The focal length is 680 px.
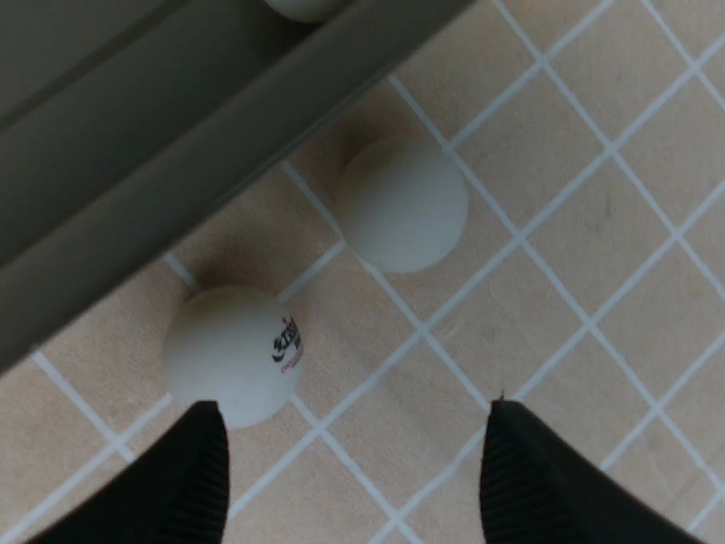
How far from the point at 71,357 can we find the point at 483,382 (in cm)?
13.5

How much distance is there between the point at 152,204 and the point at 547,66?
6.87 inches

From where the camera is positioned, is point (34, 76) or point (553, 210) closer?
point (34, 76)

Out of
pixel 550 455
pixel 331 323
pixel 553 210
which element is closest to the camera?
pixel 550 455

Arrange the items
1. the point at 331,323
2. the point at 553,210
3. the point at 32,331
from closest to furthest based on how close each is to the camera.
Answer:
1. the point at 32,331
2. the point at 331,323
3. the point at 553,210

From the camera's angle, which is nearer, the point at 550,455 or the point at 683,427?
the point at 550,455

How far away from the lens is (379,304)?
0.230m

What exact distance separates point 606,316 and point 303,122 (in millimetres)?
159

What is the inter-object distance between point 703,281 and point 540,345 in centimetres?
7.1

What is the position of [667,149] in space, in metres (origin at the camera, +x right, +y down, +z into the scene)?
(0.114, -0.046, 0.261)

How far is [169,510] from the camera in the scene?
82mm

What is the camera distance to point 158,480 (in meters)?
0.087

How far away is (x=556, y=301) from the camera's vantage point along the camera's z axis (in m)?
0.246

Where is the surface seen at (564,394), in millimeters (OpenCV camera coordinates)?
(72, 43, 244)

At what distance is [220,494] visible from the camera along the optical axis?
0.106 meters

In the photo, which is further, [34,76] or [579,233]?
[579,233]

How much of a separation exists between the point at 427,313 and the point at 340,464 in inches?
2.29

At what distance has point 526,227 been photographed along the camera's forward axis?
0.803 feet

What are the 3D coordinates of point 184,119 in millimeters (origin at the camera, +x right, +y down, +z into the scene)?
(-56, -48, 215)

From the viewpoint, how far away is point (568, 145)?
0.251 meters

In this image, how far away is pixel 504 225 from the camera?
243 mm

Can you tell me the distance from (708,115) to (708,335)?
0.084 metres

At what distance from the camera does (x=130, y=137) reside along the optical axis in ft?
0.691
